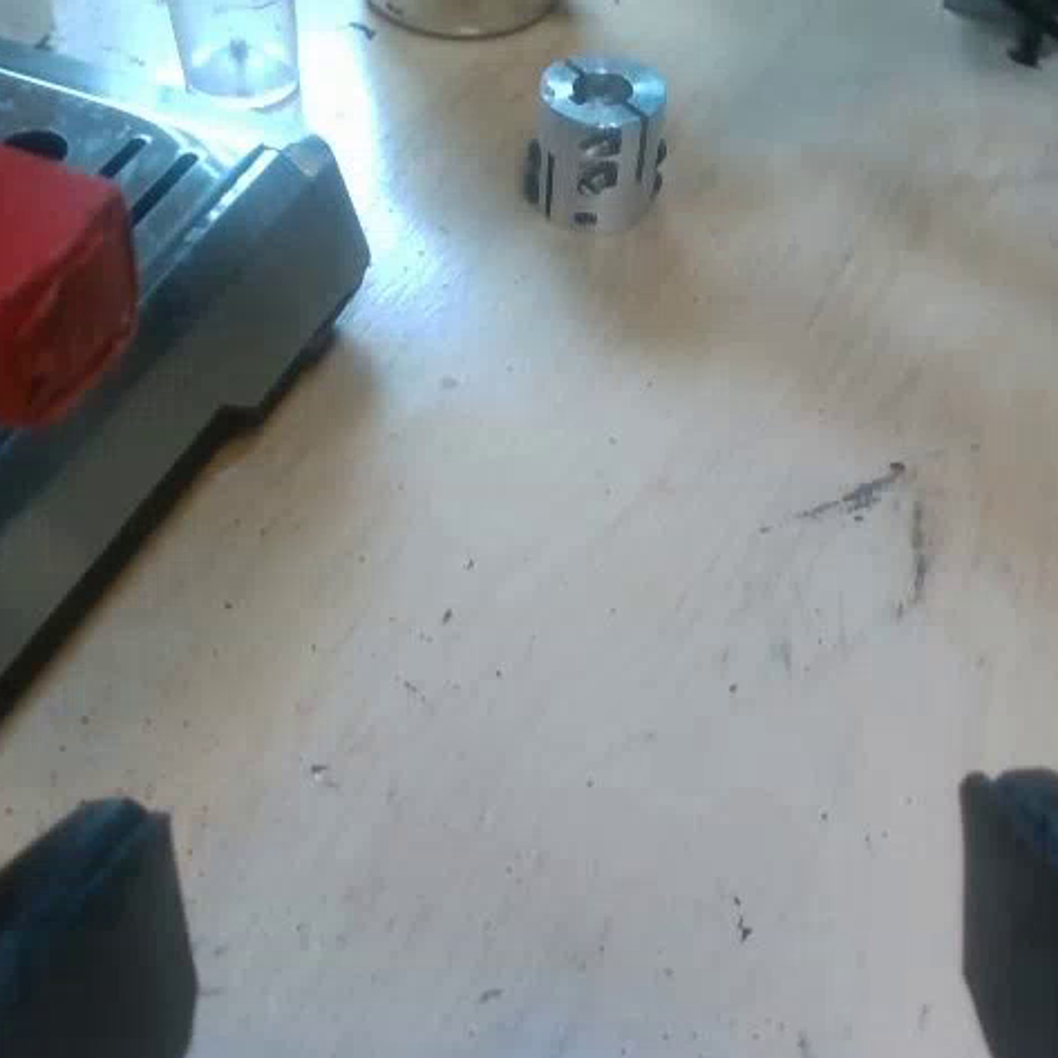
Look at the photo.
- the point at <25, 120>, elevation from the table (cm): 5.7
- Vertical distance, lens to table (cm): 27.2
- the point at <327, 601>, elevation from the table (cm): 0.0
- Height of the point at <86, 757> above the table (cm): 0.0
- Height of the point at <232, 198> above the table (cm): 5.8
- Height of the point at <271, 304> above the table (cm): 3.6
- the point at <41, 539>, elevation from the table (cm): 4.2
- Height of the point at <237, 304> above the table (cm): 4.4
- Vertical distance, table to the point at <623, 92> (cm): 3.5
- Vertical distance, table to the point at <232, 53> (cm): 1.9
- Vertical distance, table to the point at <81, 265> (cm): 19.2
